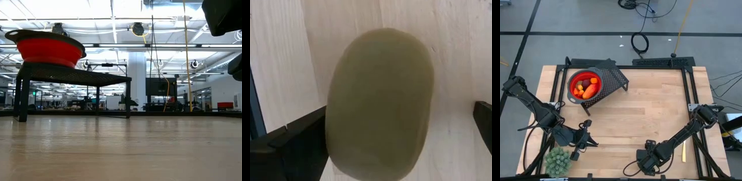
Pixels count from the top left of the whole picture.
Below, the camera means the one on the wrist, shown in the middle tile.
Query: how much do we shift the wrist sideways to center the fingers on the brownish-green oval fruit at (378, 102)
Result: 1.4cm to the left.
